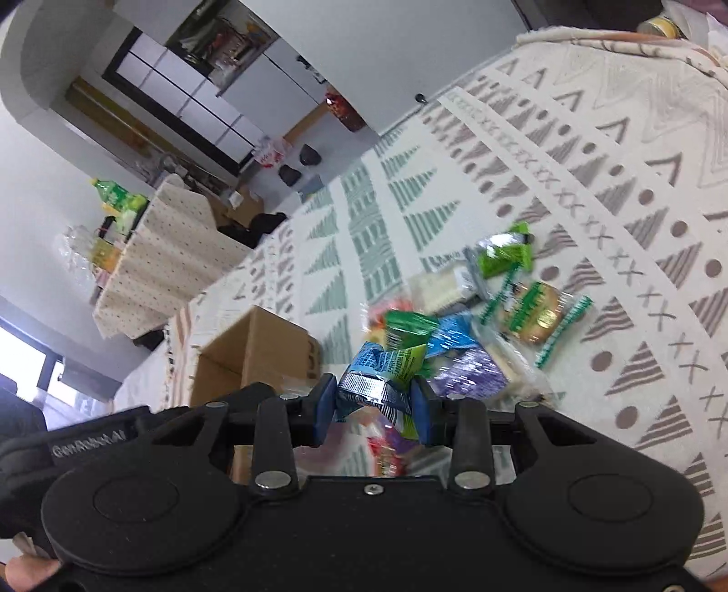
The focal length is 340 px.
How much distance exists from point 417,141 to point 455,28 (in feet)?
3.723

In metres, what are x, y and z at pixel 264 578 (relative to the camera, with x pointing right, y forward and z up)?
(-0.015, 0.033, -0.039)

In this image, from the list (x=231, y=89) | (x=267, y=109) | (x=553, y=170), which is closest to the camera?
(x=553, y=170)

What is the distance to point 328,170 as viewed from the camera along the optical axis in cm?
179.0

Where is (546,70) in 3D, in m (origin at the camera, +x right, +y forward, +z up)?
(0.246, 0.355, 0.326)

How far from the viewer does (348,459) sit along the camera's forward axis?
301 millimetres

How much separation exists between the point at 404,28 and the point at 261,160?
5.470 ft

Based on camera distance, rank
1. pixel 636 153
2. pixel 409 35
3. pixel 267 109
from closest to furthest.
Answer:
1. pixel 636 153
2. pixel 409 35
3. pixel 267 109

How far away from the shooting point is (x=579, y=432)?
0.068 meters

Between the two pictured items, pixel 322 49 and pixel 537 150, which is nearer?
pixel 537 150

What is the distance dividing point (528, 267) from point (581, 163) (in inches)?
5.31

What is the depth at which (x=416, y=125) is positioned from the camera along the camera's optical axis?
1.701ft

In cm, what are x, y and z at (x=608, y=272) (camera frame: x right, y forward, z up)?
(18.9, 22.6, 2.2)

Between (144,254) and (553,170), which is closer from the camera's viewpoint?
(553,170)

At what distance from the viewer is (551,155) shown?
1.015 feet

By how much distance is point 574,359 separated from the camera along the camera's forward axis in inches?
8.46

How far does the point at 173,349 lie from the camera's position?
2.557ft

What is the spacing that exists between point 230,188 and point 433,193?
321.2 cm

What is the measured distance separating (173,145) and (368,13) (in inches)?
102.88

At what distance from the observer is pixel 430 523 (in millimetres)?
46

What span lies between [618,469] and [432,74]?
1619 mm

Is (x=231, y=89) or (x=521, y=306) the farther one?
(x=231, y=89)

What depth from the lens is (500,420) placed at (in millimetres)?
88
